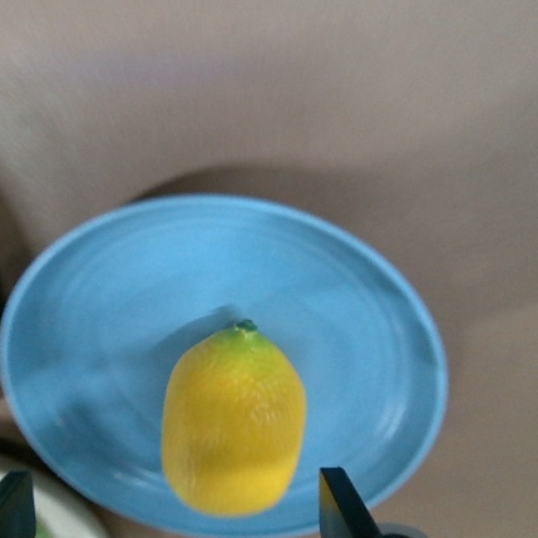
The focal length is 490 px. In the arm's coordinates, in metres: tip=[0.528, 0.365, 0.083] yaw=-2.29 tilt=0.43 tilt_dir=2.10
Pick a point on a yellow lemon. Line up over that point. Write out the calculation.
Yellow lemon: pixel (232, 416)
Where the gripper would land: (193, 409)
Gap right in the image ≈ 0.015 m
Gap up in the image ≈ 0.000 m
Image right, in the arm's axes = (cos(yaw), sin(yaw)) = (cos(-2.29), sin(-2.29)) = (-0.659, -0.752)
Image up, in the arm's axes = (-sin(yaw), cos(yaw)) = (0.752, -0.659)
Move = gap right · image right + gap up · image up = 0.015 · (-0.659, -0.752) + 0.000 · (0.752, -0.659) = (-0.010, -0.011) m
New position = tip + move = (0.528, 0.365) + (-0.010, -0.011) = (0.518, 0.354) m
Distance to move = √((-0.010)² + (-0.011)²) = 0.015 m
Lined up before moving (within 0.02 m)? 0.015 < 0.02, so yes
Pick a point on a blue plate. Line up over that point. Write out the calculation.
Blue plate: pixel (121, 311)
Where the gripper would land: (193, 409)
Gap right in the image ≈ -0.045 m
Gap up in the image ≈ 0.010 m
Image right, in the arm's axes = (cos(yaw), sin(yaw)) = (cos(-2.29), sin(-2.29)) = (-0.659, -0.752)
Image up, in the arm's axes = (-sin(yaw), cos(yaw)) = (0.752, -0.659)
Move = gap right · image right + gap up · image up = -0.045 · (-0.659, -0.752) + 0.010 · (0.752, -0.659) = (0.037, 0.027) m
New position = tip + move = (0.528, 0.365) + (0.037, 0.027) = (0.565, 0.392) m
Distance to move = √(0.037² + 0.027²) = 0.046 m
Lined up before moving (within 0.02 m)? 0.046 ≥ 0.02, so no
